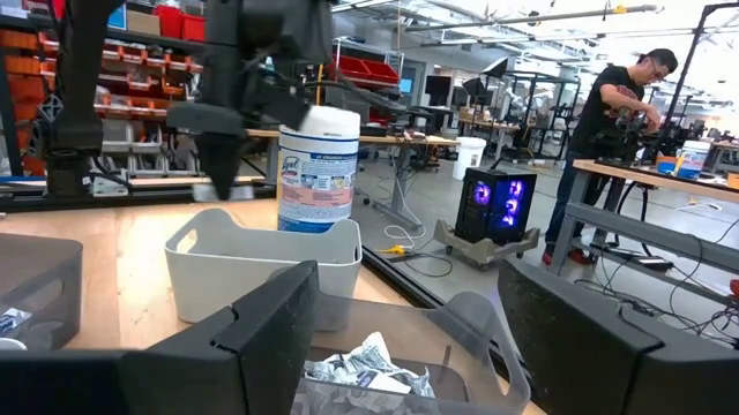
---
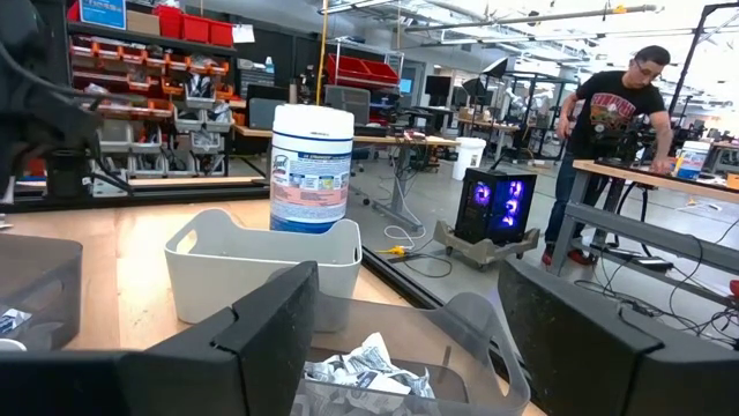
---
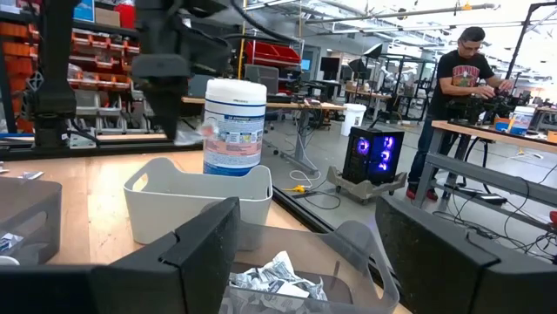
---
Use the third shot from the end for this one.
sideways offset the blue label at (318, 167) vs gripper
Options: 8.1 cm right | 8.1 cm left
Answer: 8.1 cm left
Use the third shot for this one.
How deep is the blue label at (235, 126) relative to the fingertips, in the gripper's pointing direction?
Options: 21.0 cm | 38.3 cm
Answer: 38.3 cm
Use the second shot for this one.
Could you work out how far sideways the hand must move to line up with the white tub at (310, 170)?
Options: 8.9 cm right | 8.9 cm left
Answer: 8.9 cm left
